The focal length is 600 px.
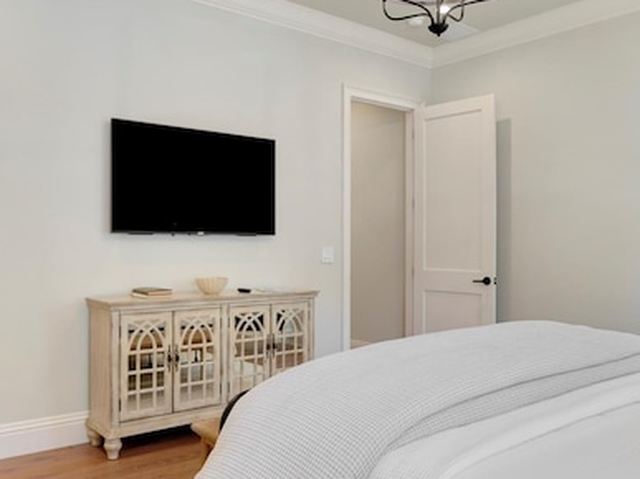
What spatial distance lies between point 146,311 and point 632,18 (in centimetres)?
354

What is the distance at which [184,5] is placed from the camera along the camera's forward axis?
3752 millimetres

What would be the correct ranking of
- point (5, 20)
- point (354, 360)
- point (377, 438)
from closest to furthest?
point (377, 438) → point (354, 360) → point (5, 20)

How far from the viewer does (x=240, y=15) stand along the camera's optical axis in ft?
13.1

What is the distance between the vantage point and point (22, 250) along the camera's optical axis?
10.3 ft

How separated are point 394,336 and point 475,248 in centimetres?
134

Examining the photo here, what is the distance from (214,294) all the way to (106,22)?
1.69 meters

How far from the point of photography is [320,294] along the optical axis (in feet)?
14.4

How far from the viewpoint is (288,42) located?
4268 millimetres

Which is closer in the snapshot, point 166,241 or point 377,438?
point 377,438

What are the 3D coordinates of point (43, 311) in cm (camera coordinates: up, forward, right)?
(-39, 320, -149)

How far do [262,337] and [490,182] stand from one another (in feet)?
6.76

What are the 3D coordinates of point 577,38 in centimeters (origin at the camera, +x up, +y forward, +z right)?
(139, 423, 179)

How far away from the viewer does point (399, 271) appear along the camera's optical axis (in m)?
5.41

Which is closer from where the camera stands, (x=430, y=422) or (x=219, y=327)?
(x=430, y=422)

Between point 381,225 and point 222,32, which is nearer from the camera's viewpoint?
point 222,32

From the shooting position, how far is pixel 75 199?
3.31 m

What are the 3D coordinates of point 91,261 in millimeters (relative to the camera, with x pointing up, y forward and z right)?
(-128, 3367, -1296)

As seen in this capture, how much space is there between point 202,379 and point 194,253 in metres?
0.83

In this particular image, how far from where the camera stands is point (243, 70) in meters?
4.03

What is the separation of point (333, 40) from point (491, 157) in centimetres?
147

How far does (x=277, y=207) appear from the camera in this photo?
418cm

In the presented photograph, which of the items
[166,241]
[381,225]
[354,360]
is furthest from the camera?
[381,225]
